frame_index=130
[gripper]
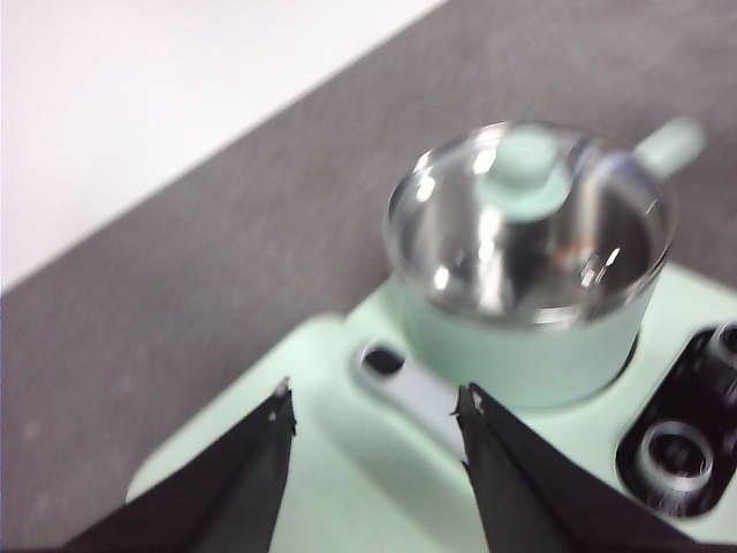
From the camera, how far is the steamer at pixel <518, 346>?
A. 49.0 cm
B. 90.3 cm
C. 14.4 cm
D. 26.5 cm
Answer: D.
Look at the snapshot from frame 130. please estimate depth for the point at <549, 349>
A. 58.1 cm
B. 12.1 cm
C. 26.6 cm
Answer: C.
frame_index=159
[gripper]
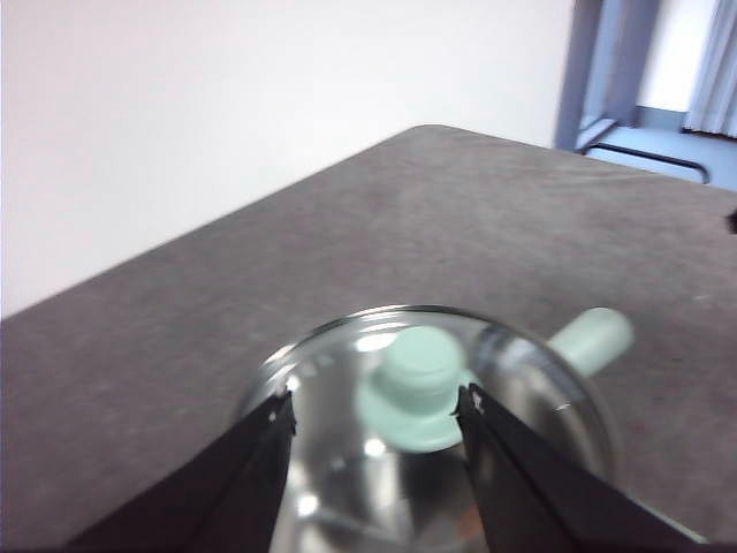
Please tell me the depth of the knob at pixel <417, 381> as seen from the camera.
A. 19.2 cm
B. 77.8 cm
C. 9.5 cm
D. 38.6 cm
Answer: A.
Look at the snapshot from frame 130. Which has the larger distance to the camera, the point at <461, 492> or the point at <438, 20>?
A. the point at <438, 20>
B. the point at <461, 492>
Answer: A.
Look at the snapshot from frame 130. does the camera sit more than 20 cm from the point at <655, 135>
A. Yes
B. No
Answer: A.
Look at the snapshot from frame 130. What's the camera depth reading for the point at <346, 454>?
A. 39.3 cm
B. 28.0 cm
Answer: B.
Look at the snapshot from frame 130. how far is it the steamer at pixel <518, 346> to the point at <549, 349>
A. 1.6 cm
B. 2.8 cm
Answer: A.
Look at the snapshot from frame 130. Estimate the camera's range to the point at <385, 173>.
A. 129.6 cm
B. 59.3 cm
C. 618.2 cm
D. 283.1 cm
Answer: B.
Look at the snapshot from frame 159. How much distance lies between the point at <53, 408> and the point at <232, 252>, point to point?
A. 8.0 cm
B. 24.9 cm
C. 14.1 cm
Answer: B.
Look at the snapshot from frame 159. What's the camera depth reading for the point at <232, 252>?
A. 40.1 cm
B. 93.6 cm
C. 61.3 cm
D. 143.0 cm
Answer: C.
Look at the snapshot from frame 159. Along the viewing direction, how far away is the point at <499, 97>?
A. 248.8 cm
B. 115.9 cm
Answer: B.
